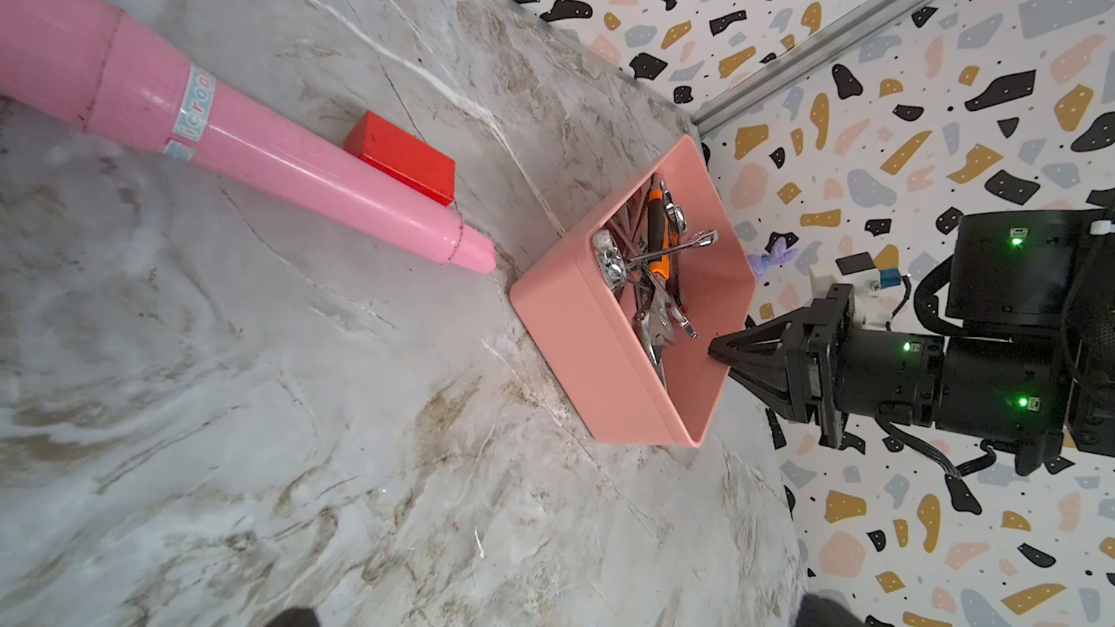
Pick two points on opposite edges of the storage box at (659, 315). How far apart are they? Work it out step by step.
Real span ≈ 16.7 cm
Edge pixels: (594, 208), (715, 406)
Span in the image = √((715 − 594)² + (406 − 208)²) = 232 px
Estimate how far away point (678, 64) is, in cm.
62.3
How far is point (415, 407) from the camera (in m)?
0.279
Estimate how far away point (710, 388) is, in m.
0.386
